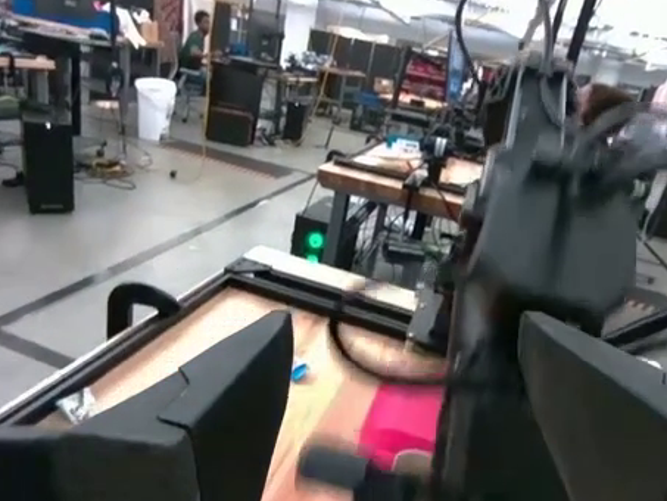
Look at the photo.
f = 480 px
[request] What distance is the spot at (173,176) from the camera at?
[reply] Approx. 4.37 m.
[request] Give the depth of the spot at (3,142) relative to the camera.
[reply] Approx. 3.45 m.
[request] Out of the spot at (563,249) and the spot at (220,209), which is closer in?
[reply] The spot at (563,249).
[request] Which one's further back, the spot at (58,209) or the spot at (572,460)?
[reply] The spot at (58,209).
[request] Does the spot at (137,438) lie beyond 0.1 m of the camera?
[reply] Nope.
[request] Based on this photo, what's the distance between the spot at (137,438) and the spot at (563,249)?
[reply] Approx. 0.17 m.
